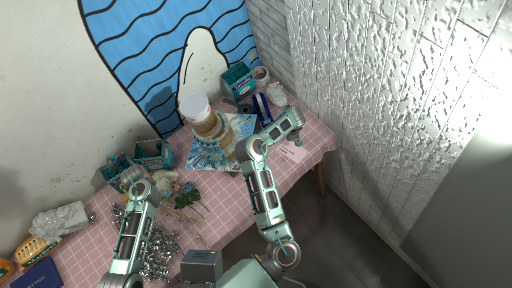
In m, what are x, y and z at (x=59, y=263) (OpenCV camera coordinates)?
(-0.877, 0.533, 1.807)

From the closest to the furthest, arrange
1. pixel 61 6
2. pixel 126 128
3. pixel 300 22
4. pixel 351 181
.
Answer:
pixel 61 6, pixel 300 22, pixel 126 128, pixel 351 181

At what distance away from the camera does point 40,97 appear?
55.13 inches

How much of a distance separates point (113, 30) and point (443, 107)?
1091 mm

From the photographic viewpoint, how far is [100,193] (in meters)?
1.934

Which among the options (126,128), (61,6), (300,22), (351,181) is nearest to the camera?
(61,6)

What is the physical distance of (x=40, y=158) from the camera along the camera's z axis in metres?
1.581

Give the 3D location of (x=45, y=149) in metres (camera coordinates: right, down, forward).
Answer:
(-0.814, 0.021, 1.567)

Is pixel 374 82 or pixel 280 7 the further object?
pixel 280 7

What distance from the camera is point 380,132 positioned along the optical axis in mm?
1494

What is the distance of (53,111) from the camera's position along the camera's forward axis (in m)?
1.473

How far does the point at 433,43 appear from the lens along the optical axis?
3.161 feet

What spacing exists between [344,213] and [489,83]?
165.0cm

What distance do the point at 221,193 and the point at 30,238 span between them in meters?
0.880

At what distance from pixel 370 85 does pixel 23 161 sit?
4.270 feet

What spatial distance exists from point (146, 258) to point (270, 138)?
79.9 centimetres

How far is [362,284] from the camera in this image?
2.260 meters

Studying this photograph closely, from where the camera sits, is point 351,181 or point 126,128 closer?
point 126,128

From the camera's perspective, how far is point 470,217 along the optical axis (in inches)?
54.24

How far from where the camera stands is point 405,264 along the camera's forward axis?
2.270 meters

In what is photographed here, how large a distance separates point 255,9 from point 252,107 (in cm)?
48.0

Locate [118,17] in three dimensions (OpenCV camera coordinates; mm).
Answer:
(-471, -433, 1388)

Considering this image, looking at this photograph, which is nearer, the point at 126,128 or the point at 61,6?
the point at 61,6
